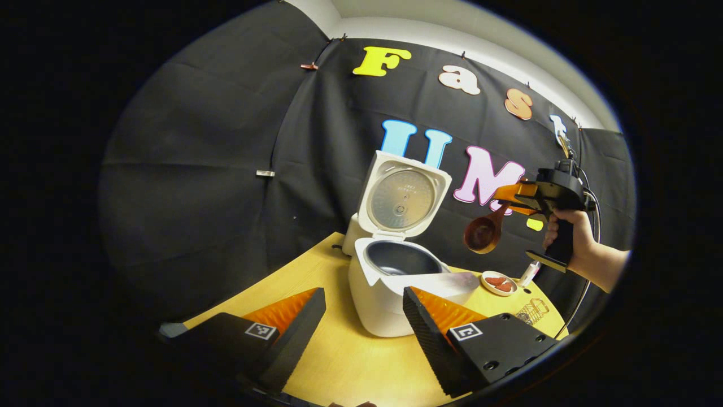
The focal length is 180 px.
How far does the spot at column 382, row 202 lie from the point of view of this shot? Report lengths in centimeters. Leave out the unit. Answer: 48.9
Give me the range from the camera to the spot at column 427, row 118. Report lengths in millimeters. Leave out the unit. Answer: 700
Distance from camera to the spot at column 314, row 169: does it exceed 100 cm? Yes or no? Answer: No.
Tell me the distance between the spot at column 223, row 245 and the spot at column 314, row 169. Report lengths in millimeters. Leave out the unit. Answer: 618
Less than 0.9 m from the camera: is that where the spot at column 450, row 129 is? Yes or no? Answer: Yes.
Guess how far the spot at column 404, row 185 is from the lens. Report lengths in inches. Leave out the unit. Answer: 18.5
